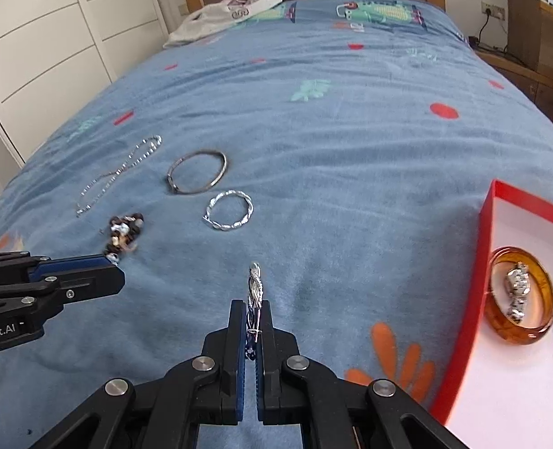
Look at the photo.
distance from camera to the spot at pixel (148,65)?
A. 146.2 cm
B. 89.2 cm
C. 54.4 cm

B.

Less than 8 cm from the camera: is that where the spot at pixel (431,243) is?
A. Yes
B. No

B.

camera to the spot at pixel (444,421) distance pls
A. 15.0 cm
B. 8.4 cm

B.

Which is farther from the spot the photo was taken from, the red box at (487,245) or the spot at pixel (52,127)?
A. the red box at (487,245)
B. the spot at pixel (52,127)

B.

